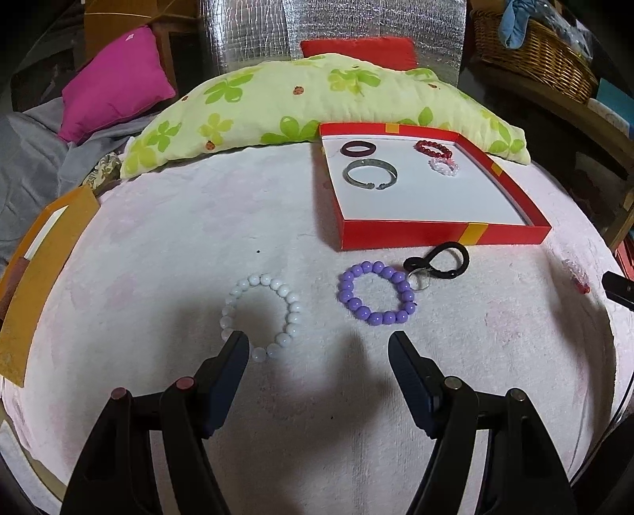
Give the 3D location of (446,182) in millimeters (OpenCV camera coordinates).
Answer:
(172, -119, 274)

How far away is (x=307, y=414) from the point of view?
12.8 cm

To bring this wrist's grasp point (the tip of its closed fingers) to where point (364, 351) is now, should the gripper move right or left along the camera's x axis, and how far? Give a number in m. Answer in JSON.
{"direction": "right", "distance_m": 0.031}

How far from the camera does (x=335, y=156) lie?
0.311 meters

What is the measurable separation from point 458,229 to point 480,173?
8.25 inches

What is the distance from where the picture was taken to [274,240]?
22.0cm

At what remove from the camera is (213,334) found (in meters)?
0.161

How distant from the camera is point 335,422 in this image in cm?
12.4

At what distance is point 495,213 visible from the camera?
0.778 ft

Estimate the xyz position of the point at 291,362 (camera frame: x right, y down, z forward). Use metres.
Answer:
(-0.016, 0.058, 0.149)

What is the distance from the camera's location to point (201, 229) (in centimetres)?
23.4

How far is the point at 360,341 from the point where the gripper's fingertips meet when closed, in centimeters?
4.1

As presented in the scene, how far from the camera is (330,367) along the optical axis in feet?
0.479

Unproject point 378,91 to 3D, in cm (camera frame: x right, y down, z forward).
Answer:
(10.6, -31.2, 32.5)

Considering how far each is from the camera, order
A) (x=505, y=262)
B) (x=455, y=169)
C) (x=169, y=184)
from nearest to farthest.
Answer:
(x=505, y=262) → (x=455, y=169) → (x=169, y=184)

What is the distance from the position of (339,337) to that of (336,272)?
0.056m

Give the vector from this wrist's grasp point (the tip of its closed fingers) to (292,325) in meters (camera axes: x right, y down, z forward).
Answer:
(-0.017, 0.002, 0.035)

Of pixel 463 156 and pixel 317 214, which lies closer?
pixel 317 214

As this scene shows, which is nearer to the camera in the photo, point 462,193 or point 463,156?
point 462,193

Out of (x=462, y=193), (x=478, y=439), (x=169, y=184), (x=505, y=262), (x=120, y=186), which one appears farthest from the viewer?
(x=120, y=186)

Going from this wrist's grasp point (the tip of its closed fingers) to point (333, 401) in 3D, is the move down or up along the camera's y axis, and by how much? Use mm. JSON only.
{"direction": "down", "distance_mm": 44}

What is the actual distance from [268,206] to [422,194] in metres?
0.176

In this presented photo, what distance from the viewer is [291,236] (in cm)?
22.2

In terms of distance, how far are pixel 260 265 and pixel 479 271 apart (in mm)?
196

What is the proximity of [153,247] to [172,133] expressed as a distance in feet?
0.878

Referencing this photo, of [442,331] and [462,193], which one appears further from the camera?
[462,193]

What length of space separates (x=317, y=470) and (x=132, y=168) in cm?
52.8
